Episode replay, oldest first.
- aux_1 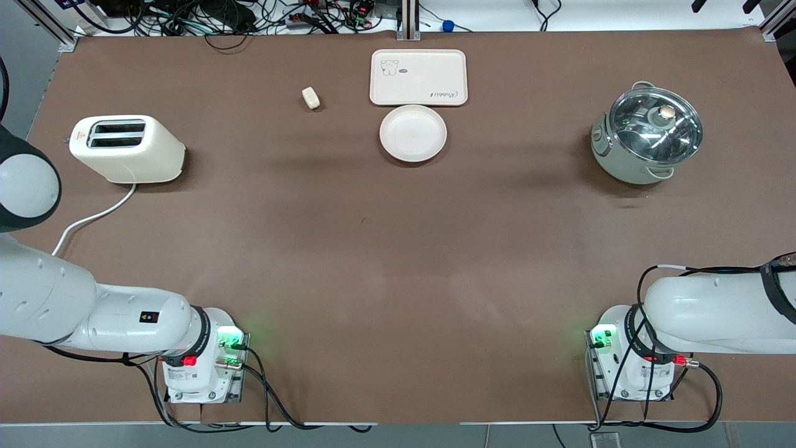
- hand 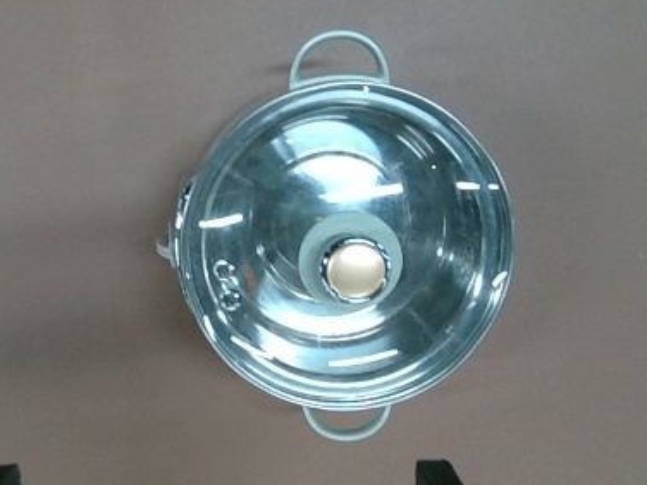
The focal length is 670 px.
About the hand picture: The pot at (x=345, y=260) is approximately 11 inches in width.
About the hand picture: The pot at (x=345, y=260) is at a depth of 19 inches.
